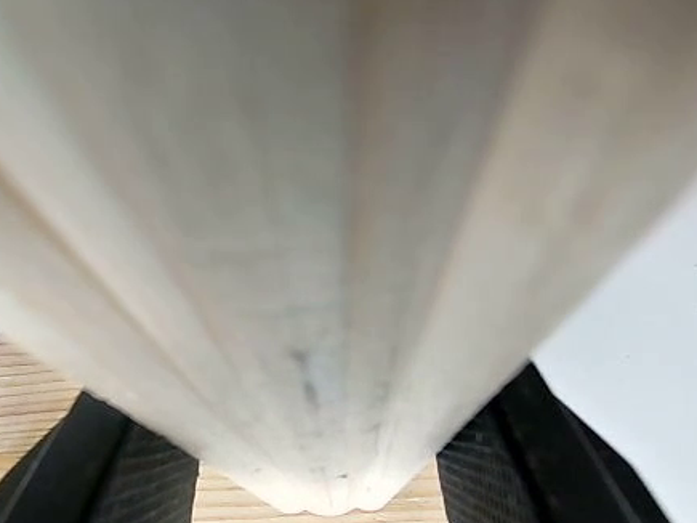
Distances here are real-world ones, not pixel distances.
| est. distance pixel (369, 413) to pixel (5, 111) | 5 cm. |
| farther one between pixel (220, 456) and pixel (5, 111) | Pixel (220, 456). |
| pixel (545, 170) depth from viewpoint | 5 cm. |
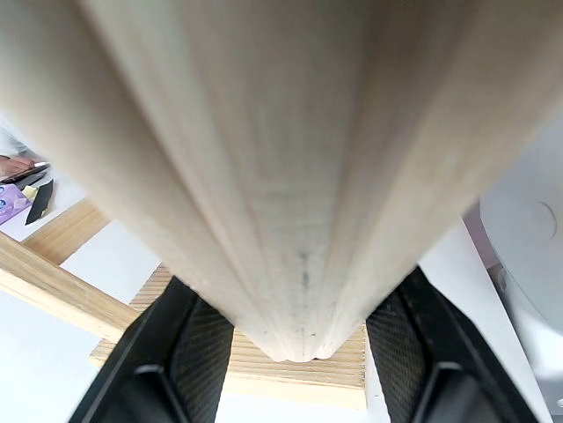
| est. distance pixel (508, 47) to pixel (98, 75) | 7 cm. |
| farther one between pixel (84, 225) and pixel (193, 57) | Pixel (84, 225). |
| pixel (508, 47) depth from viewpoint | 4 cm. |
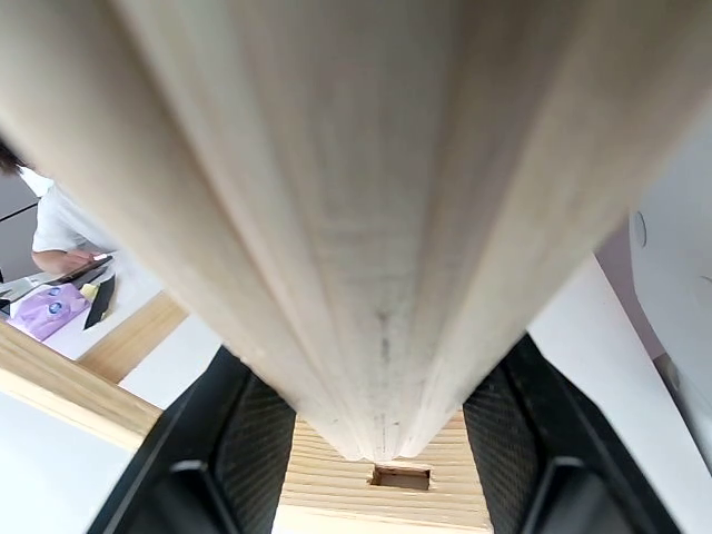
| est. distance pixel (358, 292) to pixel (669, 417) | 24 cm. |
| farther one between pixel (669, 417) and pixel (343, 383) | Pixel (669, 417). |
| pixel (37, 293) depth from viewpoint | 66 cm. |
